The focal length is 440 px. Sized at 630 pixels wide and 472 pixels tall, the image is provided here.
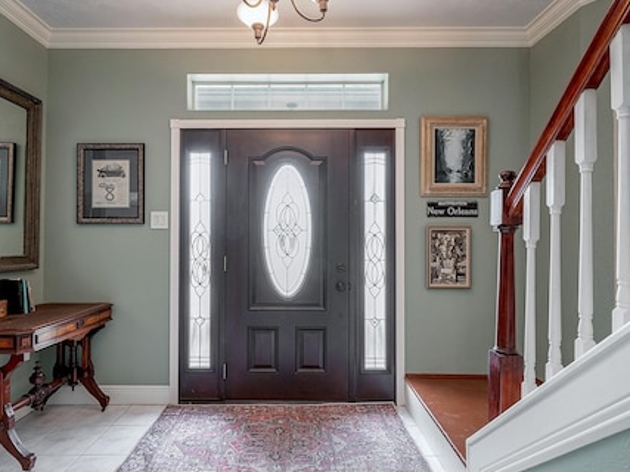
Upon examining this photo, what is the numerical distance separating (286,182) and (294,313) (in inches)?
39.9

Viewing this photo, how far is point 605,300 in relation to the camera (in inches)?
112

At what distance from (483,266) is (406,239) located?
0.62 metres

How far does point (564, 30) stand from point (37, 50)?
3794 millimetres

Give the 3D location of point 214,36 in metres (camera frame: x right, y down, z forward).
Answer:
(-0.77, -1.53, 3.35)

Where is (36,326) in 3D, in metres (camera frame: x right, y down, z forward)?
(-1.56, 0.51, 2.42)

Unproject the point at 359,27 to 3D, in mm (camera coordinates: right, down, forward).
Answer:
(326, -1565, 3325)

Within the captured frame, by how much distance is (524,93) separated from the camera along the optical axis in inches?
137

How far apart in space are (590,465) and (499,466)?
47 cm

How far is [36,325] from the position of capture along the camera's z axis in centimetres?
245

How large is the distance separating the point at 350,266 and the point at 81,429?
7.16 feet

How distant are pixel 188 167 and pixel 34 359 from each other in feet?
6.07

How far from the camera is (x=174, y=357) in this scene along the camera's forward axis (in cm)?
338

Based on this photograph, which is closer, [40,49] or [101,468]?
[101,468]

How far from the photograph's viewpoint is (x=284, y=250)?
342 centimetres

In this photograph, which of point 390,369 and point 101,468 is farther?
point 390,369

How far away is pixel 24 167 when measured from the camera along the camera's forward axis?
309 cm

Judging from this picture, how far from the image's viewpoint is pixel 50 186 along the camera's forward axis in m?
3.35

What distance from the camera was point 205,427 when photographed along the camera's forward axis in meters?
2.97

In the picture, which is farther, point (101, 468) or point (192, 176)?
point (192, 176)

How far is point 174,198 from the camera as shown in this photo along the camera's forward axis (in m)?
3.36
